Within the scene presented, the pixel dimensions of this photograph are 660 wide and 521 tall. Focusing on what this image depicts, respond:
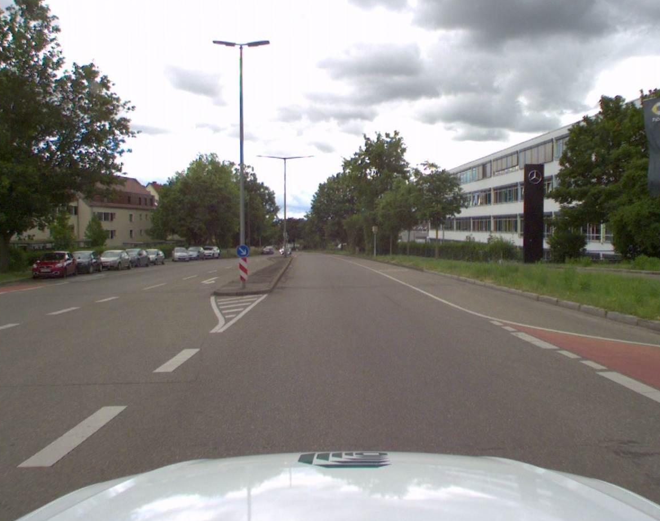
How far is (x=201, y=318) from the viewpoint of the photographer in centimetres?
1195

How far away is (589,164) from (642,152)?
2846 mm

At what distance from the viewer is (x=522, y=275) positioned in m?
18.3

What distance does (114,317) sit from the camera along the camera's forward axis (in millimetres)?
12454

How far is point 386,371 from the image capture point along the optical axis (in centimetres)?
672

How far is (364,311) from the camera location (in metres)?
12.6

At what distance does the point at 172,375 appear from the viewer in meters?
6.68

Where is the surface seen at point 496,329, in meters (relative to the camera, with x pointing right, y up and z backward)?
(2.97, -1.21, -9.72)

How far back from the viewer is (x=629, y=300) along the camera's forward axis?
37.3 feet

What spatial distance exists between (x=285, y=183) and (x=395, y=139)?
13.5 m

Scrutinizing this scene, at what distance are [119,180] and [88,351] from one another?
1217 inches

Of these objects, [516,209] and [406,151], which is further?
[516,209]

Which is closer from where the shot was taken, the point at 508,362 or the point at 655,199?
the point at 508,362

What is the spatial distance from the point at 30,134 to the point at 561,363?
34946 mm

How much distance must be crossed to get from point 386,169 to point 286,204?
14558mm

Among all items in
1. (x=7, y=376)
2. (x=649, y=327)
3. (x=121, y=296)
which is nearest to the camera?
(x=7, y=376)

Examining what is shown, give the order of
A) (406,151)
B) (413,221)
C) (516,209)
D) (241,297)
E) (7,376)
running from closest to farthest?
(7,376), (241,297), (413,221), (406,151), (516,209)

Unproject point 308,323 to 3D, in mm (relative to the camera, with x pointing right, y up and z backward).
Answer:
(-429, -1243, -11005)

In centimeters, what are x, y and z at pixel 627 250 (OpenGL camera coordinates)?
(1607, 53, -2933)

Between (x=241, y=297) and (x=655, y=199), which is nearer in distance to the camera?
(x=241, y=297)

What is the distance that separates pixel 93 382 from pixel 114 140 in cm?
2896

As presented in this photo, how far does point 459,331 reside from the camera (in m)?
9.66

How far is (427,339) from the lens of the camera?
29.5ft
